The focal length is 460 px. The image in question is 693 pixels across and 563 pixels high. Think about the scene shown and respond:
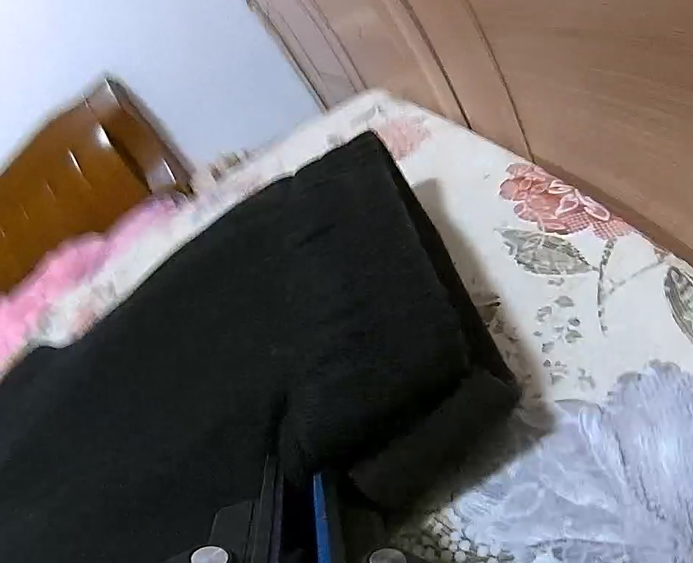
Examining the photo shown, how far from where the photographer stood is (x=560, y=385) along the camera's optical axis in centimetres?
10.6

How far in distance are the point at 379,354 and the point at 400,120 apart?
1.001ft

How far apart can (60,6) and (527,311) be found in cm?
210.9

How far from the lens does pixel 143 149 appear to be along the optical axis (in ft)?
5.423

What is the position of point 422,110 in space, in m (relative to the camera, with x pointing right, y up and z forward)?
(0.066, 0.147, 0.367)

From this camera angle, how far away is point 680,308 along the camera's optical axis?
0.098 meters

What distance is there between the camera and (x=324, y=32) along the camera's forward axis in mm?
591

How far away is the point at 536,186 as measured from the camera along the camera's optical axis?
0.191 m

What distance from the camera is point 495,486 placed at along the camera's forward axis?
0.306 ft

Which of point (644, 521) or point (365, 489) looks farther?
point (365, 489)

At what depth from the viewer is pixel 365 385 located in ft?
0.341

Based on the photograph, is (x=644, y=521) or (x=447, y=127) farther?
(x=447, y=127)

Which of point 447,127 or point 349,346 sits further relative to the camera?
point 447,127

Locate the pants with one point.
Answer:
[184, 373]

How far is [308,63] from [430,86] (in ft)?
2.729

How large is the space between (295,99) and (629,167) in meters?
1.803

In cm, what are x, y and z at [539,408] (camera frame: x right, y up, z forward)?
(4.9, -2.9, 10.4)

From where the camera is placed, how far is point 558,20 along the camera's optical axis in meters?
0.133
